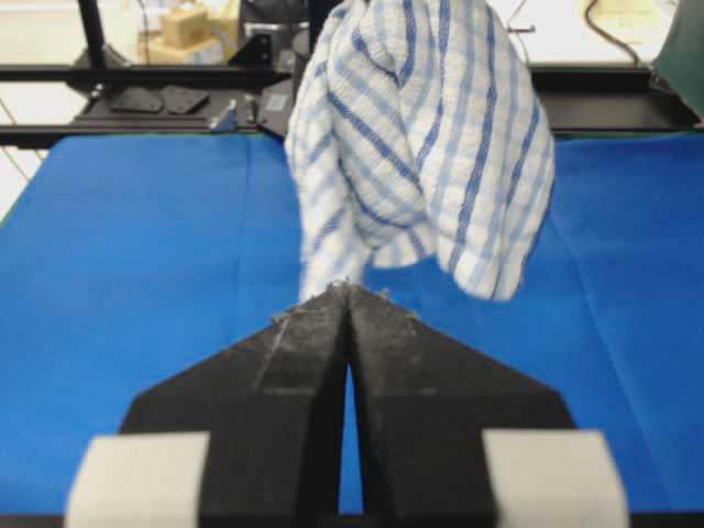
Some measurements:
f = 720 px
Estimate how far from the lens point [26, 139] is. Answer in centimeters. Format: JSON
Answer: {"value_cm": 78.0}
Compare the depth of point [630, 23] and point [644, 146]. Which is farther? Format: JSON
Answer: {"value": "point [630, 23]"}
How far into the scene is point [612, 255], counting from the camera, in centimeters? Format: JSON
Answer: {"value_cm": 60.2}
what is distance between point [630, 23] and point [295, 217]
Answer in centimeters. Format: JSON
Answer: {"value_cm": 74.1}
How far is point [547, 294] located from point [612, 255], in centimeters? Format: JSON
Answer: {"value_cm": 8.4}
